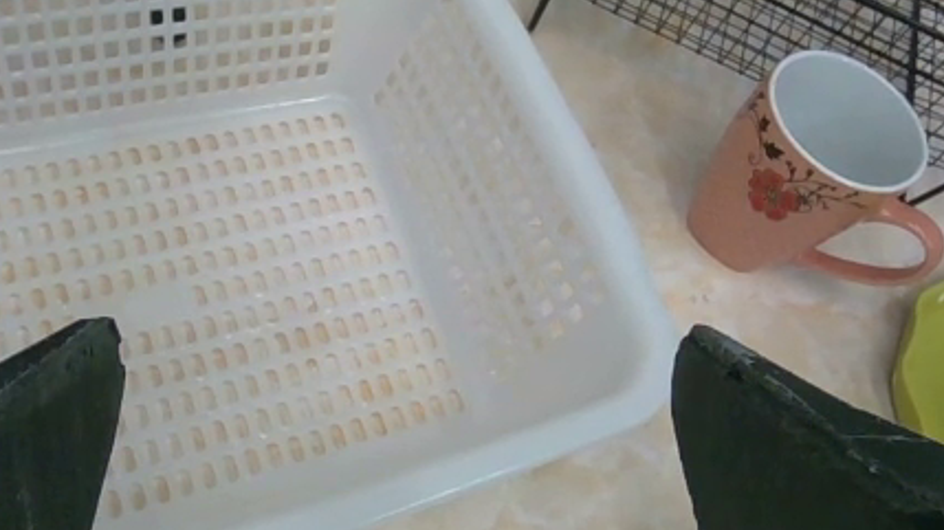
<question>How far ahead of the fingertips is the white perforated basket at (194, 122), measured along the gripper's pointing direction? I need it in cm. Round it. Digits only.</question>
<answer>26</answer>
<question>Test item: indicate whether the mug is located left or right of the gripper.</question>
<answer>right</answer>
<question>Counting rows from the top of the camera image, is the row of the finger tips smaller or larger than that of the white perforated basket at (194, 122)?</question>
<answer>larger</answer>
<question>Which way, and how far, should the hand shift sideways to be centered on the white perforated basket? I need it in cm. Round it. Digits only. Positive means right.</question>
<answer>-10</answer>
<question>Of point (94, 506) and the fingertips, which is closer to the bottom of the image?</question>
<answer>point (94, 506)</answer>
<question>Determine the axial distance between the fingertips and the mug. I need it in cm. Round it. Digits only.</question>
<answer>22</answer>
